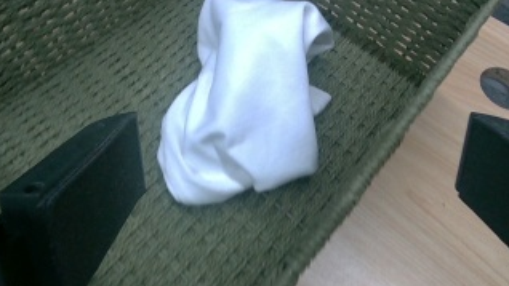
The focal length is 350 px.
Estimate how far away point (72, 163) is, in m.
0.065
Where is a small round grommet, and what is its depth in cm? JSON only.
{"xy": [504, 88], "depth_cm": 33.8}
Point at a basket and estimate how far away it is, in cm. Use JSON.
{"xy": [26, 15], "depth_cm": 24.7}
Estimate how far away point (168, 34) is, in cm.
32.8
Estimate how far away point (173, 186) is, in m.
0.238
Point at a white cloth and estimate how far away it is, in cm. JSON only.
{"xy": [250, 103], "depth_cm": 22.9}
